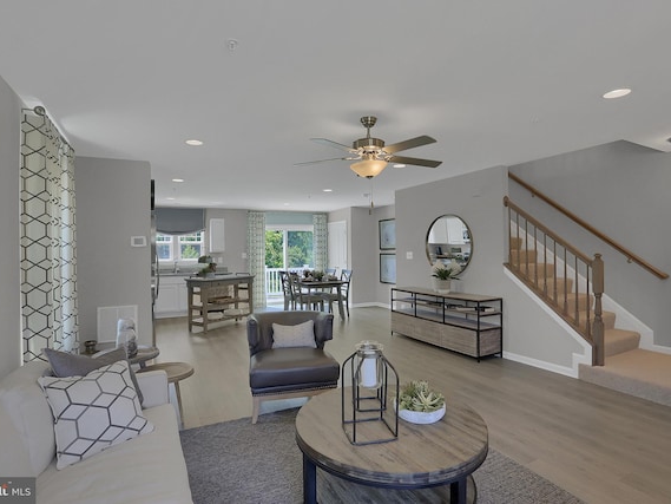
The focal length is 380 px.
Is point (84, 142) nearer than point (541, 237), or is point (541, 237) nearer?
point (84, 142)

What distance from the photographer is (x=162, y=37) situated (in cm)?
186

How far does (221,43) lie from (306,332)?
2427 millimetres

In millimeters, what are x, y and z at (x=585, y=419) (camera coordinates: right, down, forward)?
(1983, 1330, 3069)

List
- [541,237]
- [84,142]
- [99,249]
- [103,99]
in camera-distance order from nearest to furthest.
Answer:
[103,99] → [84,142] → [99,249] → [541,237]

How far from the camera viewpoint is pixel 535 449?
8.58 feet

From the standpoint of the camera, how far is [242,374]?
424cm

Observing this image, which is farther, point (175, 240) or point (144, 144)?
point (175, 240)

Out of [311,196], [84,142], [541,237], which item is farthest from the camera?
[311,196]

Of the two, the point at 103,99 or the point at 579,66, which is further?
the point at 103,99

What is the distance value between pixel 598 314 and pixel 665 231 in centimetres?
141

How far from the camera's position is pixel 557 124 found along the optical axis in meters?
3.27

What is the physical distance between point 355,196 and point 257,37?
216 inches

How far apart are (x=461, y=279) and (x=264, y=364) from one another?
3.46 metres

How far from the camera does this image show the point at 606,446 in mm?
2637

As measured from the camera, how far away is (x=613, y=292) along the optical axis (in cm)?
485

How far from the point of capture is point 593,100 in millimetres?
2757

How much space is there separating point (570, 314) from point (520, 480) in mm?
2935

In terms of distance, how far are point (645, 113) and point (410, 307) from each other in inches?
158

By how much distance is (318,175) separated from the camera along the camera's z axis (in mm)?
5217

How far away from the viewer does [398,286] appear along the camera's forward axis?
6.87 m

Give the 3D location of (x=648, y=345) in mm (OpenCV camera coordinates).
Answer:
(3639, 1086, 4513)

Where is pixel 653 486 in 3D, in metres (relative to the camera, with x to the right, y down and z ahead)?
(1.81, 1.33, 2.20)
